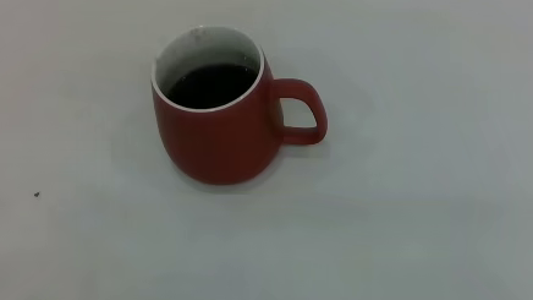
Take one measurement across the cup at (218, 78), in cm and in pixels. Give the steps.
Real size ≈ 11.2 cm
Edges: (192, 29), (266, 167)
Size in the image = √((266 − 192)² + (167 − 29)²) = 157 px
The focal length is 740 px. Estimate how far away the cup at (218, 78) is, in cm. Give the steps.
Depth = focal length × real size ÷ size in the image = 740 × 11.2 ÷ 157 = 52.8 cm
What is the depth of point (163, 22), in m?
0.656
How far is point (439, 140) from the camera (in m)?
0.583
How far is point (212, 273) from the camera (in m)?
0.534
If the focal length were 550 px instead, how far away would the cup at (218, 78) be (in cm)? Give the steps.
Depth = focal length × real size ÷ size in the image = 550 × 11.2 ÷ 157 = 39.2 cm
